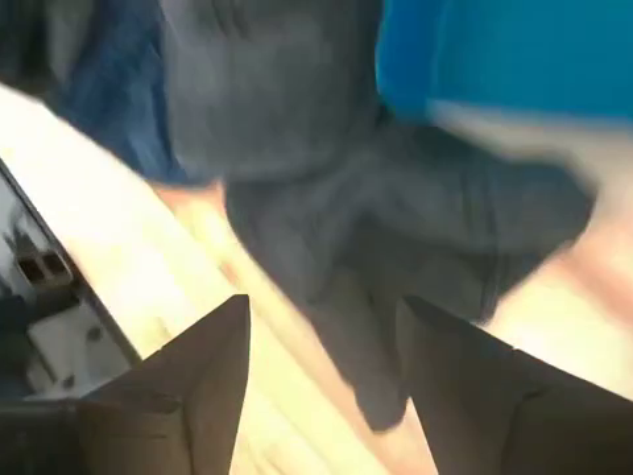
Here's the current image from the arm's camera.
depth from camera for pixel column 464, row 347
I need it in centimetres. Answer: 7.7
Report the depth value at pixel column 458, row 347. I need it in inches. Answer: 3.1
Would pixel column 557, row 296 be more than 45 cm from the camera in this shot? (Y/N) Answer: N
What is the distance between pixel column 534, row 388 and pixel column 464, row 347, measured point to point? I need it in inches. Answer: 0.6
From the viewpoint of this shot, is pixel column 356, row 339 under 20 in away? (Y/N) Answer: Y
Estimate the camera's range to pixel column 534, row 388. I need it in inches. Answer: 2.5
